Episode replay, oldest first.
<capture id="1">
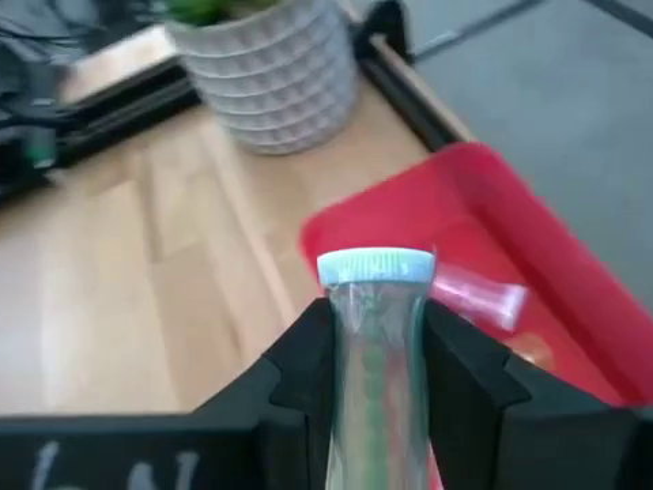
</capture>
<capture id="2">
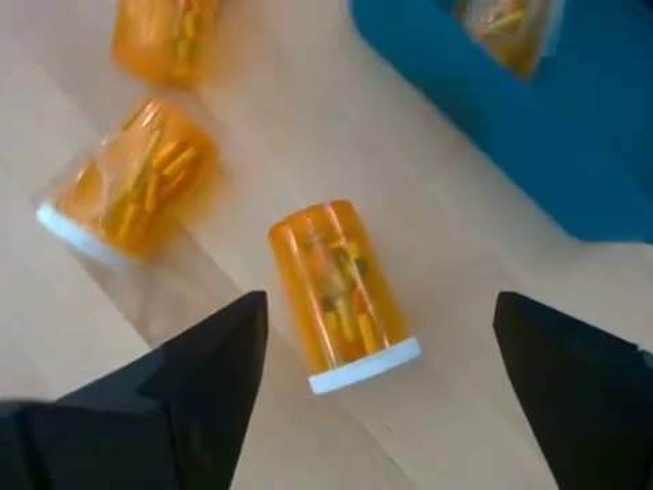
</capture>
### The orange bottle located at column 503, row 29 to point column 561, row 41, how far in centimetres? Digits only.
4.8

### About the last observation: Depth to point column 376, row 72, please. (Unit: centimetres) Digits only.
21.4

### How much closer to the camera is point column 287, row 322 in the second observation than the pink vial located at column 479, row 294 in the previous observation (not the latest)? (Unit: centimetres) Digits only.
5.1

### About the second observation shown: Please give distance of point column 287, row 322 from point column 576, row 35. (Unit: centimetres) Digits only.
19.6

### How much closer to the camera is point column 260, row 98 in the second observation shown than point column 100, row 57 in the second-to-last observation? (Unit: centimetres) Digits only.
32.6

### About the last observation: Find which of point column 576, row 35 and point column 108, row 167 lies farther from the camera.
point column 576, row 35

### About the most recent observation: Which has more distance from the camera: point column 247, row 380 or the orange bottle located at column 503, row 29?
orange bottle located at column 503, row 29

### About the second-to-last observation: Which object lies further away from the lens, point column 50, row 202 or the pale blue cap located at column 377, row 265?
point column 50, row 202

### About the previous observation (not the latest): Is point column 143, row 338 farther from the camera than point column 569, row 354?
yes

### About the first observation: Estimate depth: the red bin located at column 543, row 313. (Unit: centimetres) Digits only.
25.0

